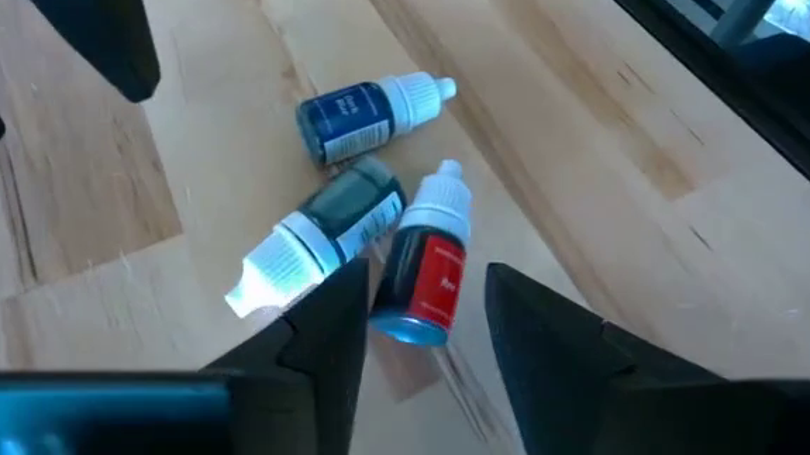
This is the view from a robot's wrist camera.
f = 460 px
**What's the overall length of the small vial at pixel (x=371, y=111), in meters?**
0.051 m

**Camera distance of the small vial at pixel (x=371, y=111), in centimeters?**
12.9 cm

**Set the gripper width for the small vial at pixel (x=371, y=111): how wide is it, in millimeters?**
17 mm

